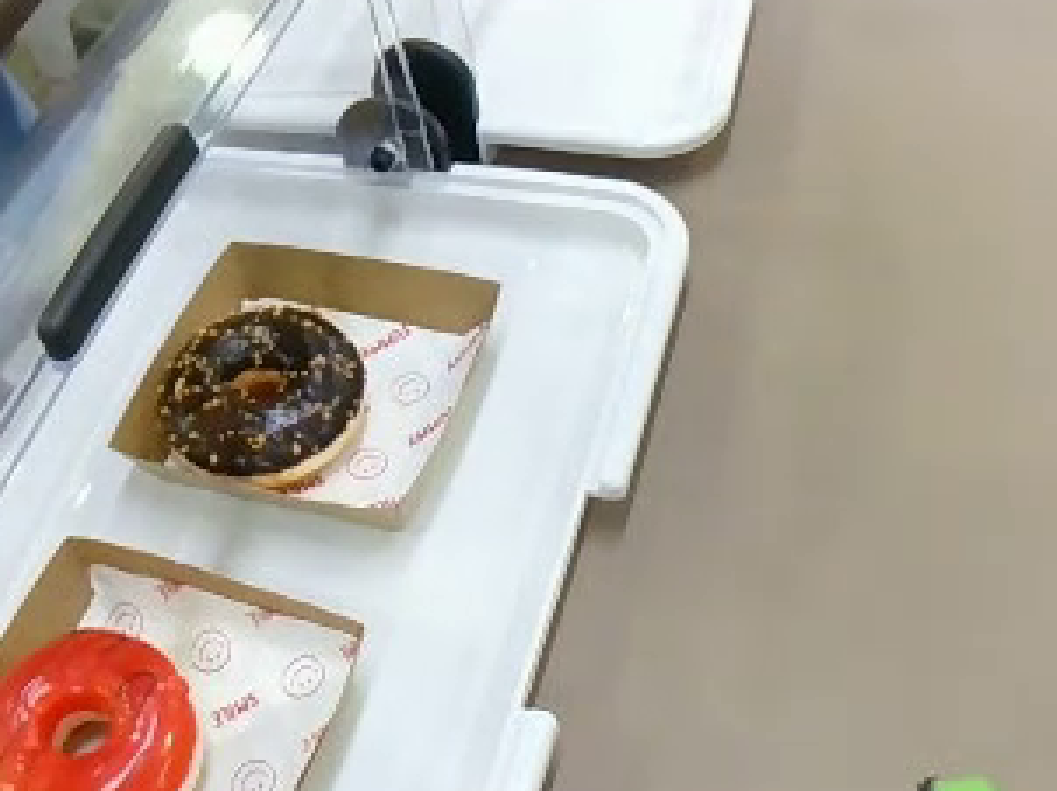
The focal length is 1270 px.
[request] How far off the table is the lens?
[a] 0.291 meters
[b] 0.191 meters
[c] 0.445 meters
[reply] c
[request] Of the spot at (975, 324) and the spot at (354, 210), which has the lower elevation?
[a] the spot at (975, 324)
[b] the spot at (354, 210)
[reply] a
